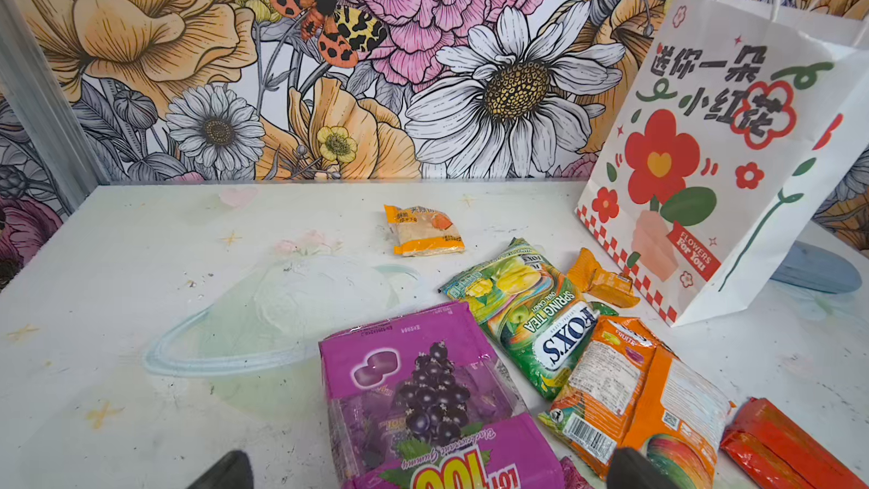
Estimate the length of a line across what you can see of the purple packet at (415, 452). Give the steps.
True size ≈ 13.2 cm
Edges: (337, 474), (532, 420)
Size in the image = √((532 - 337)² + (474 - 420)²) = 202 px
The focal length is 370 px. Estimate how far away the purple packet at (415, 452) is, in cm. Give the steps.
Depth = focal length × true size / size in the image = 370 × 13.2 / 202 = 24.2 cm
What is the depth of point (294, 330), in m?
0.370
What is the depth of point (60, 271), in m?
0.399
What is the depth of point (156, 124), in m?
0.521
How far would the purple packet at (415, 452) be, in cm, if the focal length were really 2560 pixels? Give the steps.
Depth = focal length × true size / size in the image = 2560 × 13.2 / 202 = 167.3 cm
